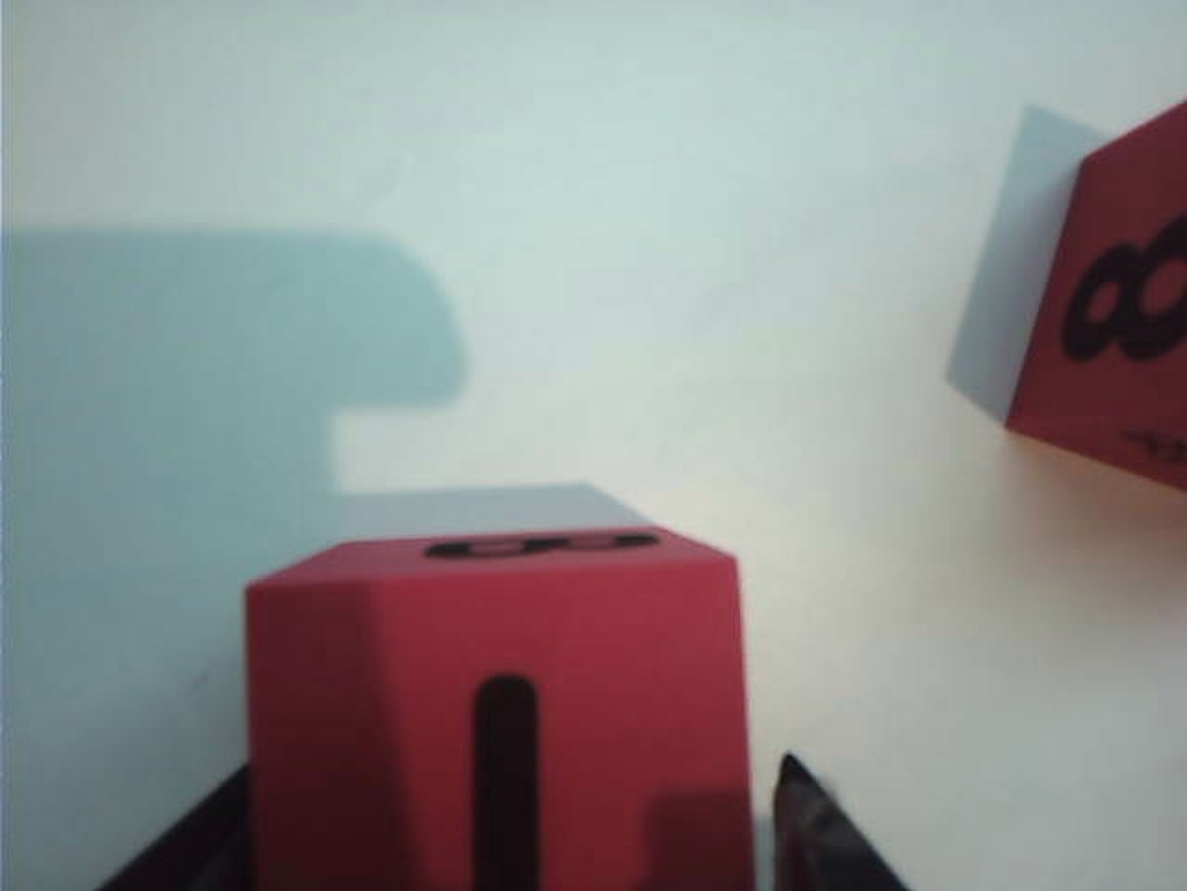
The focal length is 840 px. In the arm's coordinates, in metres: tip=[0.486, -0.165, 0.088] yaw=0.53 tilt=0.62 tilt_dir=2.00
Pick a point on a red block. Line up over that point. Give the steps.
Red block: pixel (497, 724)
Where the gripper would land: (527, 785)
Error right in the picture: about -0.003 m
Error up in the picture: about 0.010 m
Picture right, in the arm's axes = (cos(yaw), sin(yaw)) = (cos(0.53), sin(0.53)) = (0.863, 0.506)
Picture up, in the arm's axes = (-sin(yaw), cos(yaw)) = (-0.506, 0.863)
Move = error right * picture right + error up * picture up = -0.003 * (0.863, 0.506) + 0.010 * (-0.506, 0.863) = (-0.008, 0.007) m
New position = tip + move = (0.486, -0.165) + (-0.008, 0.007) = (0.478, -0.158) m
Length of the move = sqrt((-0.008)^2 + 0.007^2) = 0.011 m
Lined up before the move (within 0.02 m)? 0.011 < 0.02, so yes
